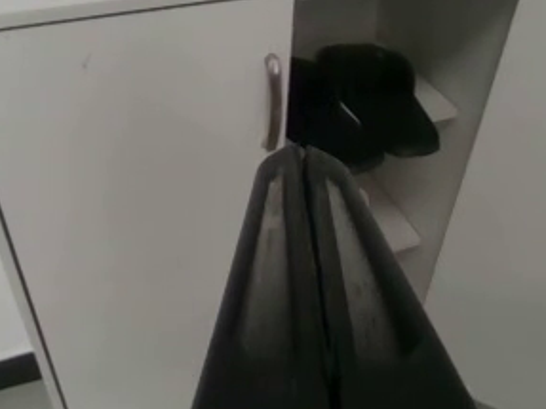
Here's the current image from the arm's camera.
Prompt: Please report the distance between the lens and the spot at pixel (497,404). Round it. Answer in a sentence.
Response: In camera coordinates, the spot at pixel (497,404) has a depth of 39 inches.

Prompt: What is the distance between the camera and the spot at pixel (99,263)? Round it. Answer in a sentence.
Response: Looking through the camera, the spot at pixel (99,263) is about 24 inches away.

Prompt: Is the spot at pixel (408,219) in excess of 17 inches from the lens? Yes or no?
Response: yes

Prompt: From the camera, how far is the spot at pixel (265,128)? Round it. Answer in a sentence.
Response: Relative to the camera, the spot at pixel (265,128) sits at a depth of 23 inches.

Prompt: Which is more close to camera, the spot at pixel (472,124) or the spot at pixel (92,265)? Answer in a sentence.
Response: Comparing how far the spot at pixel (472,124) and the spot at pixel (92,265) are from the camera, the nearer is the spot at pixel (92,265).

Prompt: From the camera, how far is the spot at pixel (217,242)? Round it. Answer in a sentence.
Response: Relative to the camera, the spot at pixel (217,242) sits at a depth of 26 inches.

